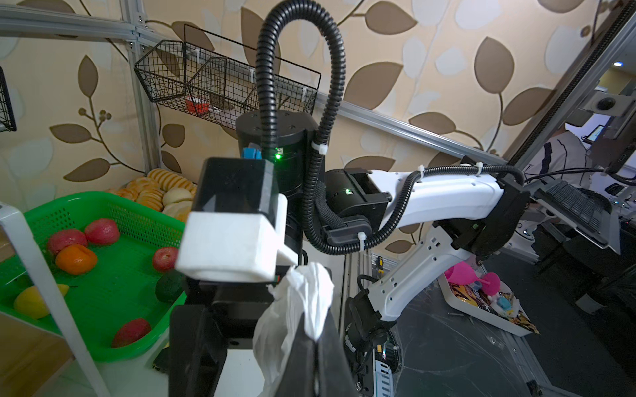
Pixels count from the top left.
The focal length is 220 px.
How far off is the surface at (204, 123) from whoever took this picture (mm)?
683mm

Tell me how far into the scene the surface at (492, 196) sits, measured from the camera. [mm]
290mm

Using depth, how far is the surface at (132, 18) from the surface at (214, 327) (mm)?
755mm

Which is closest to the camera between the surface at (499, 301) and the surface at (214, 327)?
The surface at (214, 327)

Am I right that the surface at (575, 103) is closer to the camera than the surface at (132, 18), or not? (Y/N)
Y

